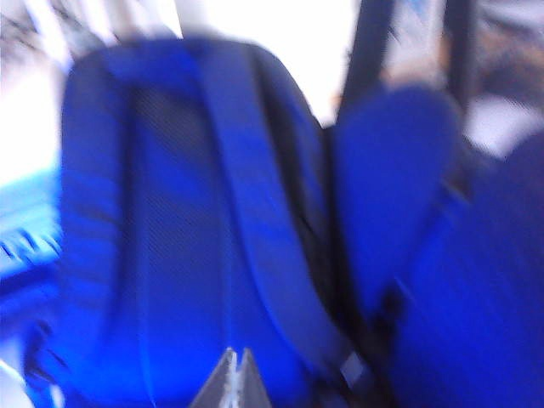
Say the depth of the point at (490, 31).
32.0 inches
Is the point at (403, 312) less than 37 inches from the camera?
Yes
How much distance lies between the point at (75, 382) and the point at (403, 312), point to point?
15.1 inches
